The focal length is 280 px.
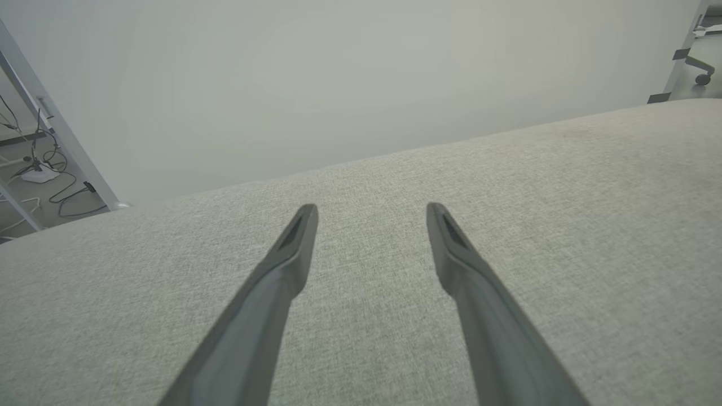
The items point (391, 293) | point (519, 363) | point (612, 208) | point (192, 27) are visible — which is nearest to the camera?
point (519, 363)

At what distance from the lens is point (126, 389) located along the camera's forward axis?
0.118 m

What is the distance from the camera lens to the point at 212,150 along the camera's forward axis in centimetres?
49.7

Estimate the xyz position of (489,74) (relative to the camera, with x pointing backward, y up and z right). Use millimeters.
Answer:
(-496, 218, 237)

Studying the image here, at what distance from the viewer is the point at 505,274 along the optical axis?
0.481 feet

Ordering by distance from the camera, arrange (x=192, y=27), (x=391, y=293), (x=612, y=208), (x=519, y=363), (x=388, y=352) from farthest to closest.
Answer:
(x=192, y=27) > (x=612, y=208) > (x=391, y=293) > (x=388, y=352) > (x=519, y=363)

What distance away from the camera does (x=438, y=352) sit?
11.8 cm

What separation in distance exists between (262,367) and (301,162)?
19.31 inches

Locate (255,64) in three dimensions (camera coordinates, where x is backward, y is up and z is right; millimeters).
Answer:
(-430, 204, -164)

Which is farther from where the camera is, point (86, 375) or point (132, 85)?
point (132, 85)

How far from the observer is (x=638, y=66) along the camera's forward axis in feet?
1.767

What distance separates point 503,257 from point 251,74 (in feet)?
1.454

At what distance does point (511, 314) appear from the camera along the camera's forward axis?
6.4cm

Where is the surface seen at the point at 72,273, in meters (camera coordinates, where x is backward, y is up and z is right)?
(-0.192, -0.059, -0.213)

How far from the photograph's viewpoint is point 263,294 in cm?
6.7

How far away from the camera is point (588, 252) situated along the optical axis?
15.1 cm

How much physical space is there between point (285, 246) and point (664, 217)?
0.766 feet

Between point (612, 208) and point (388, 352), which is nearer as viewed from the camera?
point (388, 352)

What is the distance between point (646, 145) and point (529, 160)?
0.397ft

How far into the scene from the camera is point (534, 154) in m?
0.261

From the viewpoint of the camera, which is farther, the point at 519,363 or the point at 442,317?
the point at 442,317

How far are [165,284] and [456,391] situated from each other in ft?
0.574

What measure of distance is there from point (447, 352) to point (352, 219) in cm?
10.8
